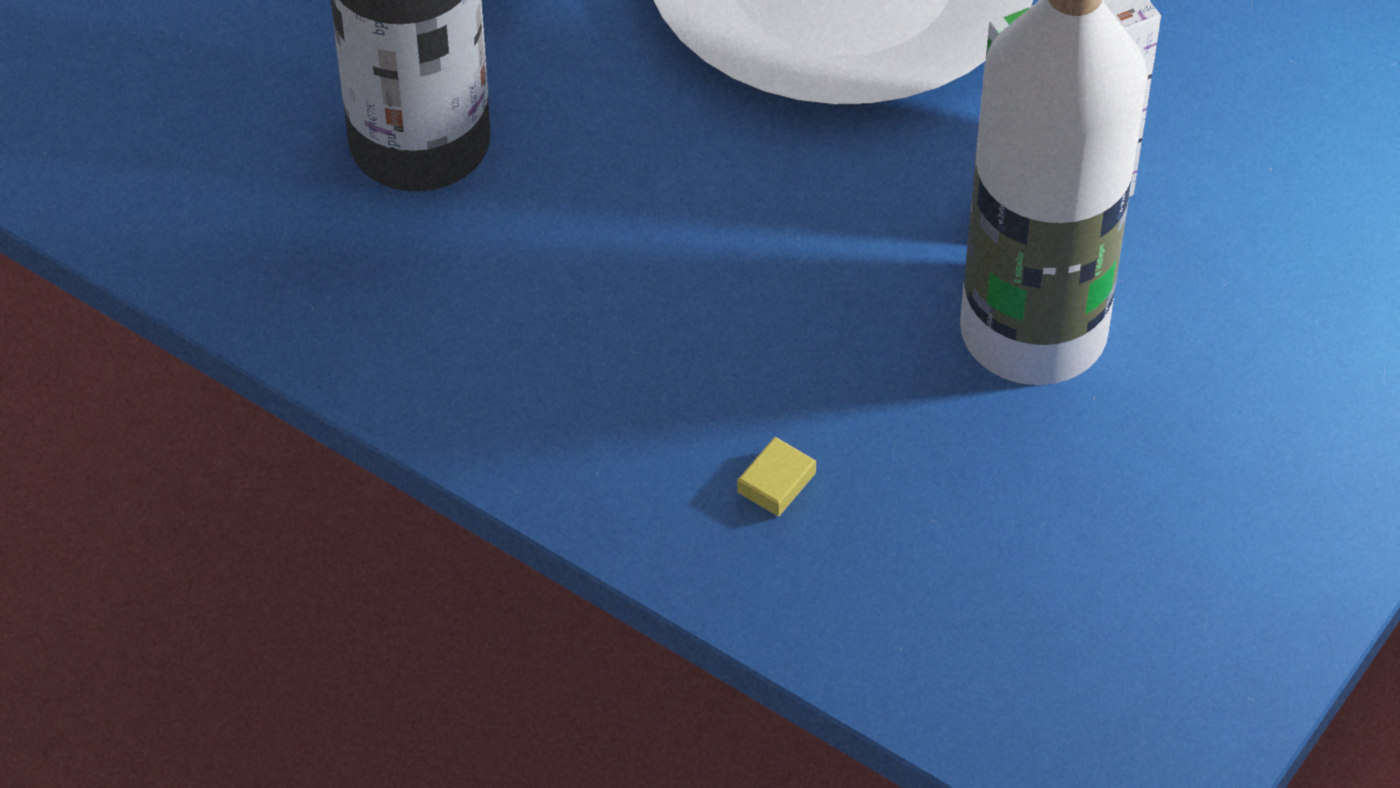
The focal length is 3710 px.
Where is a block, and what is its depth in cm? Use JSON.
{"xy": [776, 476], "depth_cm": 212.7}
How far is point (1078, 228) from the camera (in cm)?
206.3
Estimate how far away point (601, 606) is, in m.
2.124
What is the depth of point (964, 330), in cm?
219.4
